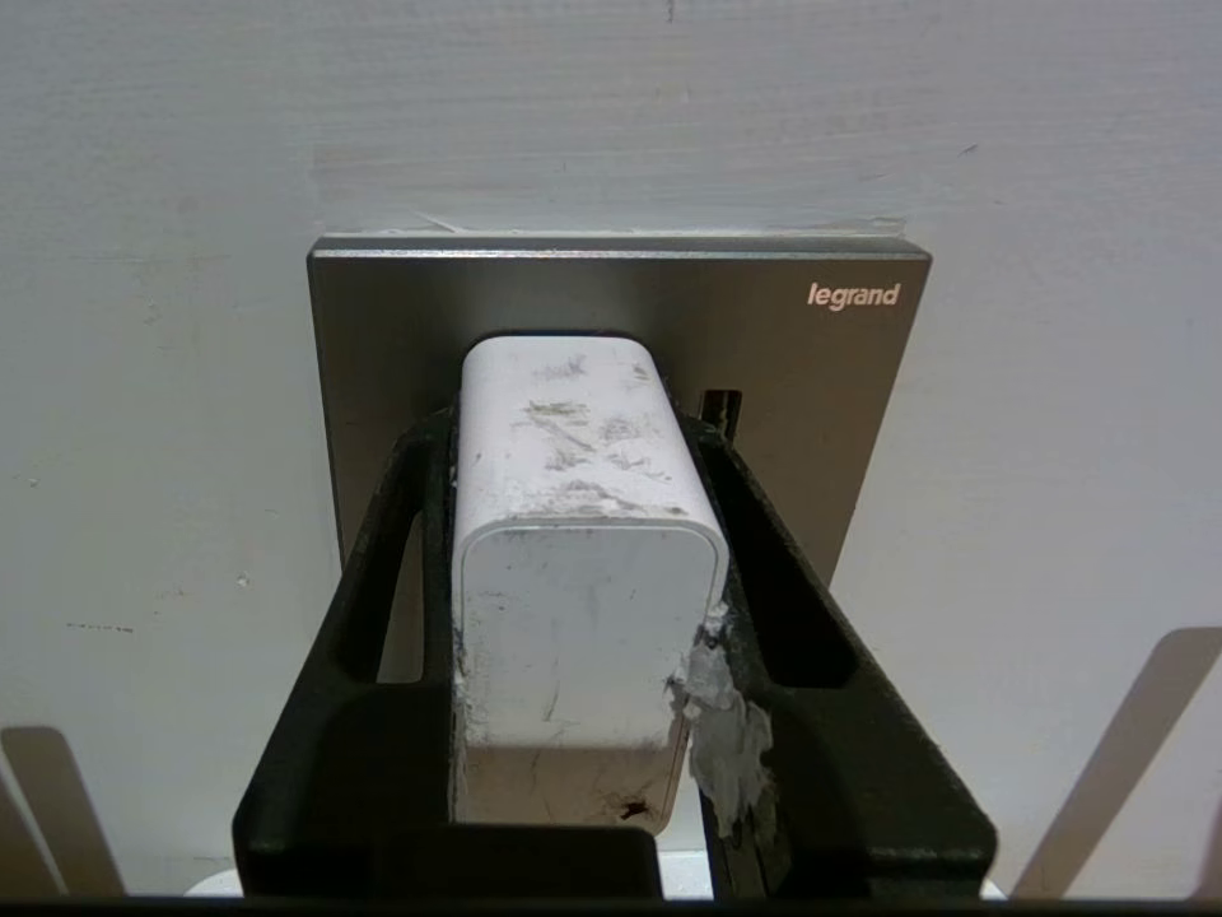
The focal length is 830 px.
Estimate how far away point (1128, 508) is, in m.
0.149
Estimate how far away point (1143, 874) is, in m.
0.215
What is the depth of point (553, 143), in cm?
11.2
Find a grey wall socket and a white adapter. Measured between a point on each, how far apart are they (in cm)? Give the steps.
Grey wall socket: pixel (819, 369), depth ≈ 12.3 cm
White adapter: pixel (584, 534), depth ≈ 8.6 cm
Offset in the image plane ≈ 4.5 cm
Depth offset = 12.3 - 8.6 = 3.7 cm
Total distance = sqrt(offset in the image plane^2 + depth offset^2) = sqrt(4.5^2 + 3.7^2) = 5.8 cm
